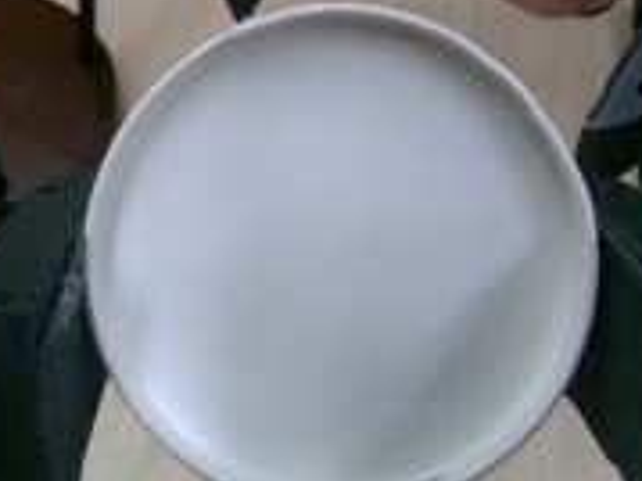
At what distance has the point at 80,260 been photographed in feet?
0.270

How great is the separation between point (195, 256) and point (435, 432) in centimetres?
3.1

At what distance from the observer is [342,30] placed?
0.270 ft

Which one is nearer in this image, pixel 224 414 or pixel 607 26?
pixel 224 414

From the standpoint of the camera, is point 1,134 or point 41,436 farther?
point 1,134

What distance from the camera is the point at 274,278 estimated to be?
0.277 ft

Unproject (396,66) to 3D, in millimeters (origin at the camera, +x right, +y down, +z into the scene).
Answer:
(8, -19, 83)

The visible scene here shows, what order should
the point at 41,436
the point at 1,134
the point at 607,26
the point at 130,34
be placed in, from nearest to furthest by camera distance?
the point at 41,436, the point at 1,134, the point at 130,34, the point at 607,26

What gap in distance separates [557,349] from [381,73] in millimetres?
34

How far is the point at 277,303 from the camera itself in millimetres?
85

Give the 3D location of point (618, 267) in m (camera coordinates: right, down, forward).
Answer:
(0.031, 0.003, 0.084)

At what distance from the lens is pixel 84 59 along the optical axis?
274mm

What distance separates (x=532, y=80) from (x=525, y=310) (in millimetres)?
261

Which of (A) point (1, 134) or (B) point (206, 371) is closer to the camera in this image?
(B) point (206, 371)

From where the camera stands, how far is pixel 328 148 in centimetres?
8.4

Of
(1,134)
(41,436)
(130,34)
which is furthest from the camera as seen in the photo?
(130,34)

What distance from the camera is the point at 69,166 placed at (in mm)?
250

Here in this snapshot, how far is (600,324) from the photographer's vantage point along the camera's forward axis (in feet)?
0.290

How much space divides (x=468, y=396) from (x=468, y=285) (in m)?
0.012

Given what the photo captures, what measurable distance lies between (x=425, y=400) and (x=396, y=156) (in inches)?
1.02

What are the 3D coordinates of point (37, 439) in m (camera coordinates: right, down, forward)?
(-0.026, 0.018, 0.071)

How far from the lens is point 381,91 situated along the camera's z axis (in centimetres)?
8.4

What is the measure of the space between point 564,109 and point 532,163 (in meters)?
0.253
